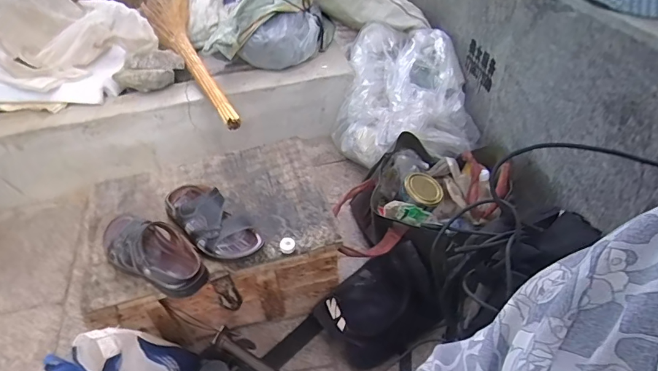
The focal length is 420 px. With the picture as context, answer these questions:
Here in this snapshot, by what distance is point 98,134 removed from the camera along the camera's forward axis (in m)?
1.149

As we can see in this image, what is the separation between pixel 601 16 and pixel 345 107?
646 mm

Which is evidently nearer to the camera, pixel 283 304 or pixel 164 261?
pixel 164 261

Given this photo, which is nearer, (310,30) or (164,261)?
(164,261)

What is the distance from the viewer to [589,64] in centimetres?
75.2

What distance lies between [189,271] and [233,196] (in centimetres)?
21.7

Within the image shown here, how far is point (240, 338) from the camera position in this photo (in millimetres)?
914

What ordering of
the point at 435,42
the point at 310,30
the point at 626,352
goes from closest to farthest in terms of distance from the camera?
the point at 626,352
the point at 435,42
the point at 310,30

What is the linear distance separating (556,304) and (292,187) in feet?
2.383

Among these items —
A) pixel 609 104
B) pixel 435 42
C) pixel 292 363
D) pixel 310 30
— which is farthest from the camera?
pixel 310 30

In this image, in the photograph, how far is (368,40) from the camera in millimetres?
1170

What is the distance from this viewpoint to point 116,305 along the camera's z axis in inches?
28.86

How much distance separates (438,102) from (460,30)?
20.8 cm

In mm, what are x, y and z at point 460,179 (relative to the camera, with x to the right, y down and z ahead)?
(295, -14, 929)

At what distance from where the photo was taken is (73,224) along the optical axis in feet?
3.742

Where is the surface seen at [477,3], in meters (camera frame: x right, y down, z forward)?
(0.343, -0.418, 0.957)

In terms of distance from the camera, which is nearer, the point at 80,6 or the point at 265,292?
the point at 265,292

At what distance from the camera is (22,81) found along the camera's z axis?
1.151 meters

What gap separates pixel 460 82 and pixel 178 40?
32.73 inches

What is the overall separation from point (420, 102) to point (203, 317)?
0.712m

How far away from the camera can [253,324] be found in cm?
93.2

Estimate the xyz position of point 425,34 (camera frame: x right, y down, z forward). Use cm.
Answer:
(25.5, -40.1, 110.1)

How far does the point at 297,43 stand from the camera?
3.830 ft
